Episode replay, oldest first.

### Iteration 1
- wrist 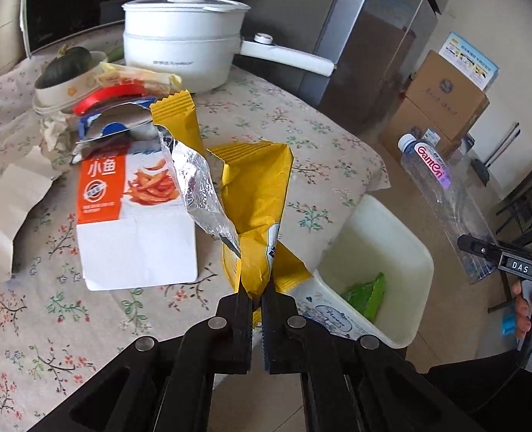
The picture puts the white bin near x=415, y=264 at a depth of 15.7 inches.

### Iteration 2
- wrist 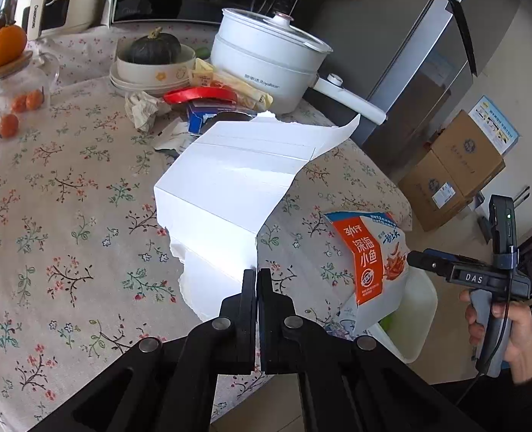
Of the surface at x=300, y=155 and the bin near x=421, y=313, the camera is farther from the bin near x=421, y=313.

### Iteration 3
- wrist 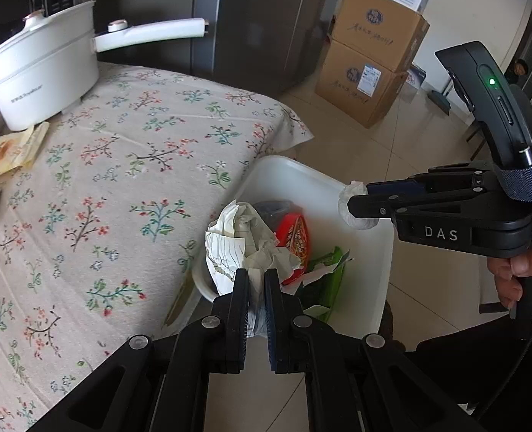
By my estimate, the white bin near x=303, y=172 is 13.0 inches from the camera.
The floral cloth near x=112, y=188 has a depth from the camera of 7.8 inches.
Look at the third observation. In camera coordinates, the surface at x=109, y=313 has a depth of 5.5 inches.
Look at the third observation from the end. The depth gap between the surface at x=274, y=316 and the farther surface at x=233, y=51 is 10.4 inches.
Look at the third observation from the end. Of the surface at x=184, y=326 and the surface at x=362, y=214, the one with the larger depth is the surface at x=362, y=214.
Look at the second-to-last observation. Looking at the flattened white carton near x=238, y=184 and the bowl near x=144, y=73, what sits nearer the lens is the flattened white carton.
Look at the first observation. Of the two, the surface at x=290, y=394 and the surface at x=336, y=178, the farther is the surface at x=290, y=394.
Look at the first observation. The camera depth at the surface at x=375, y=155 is 16.1 inches.
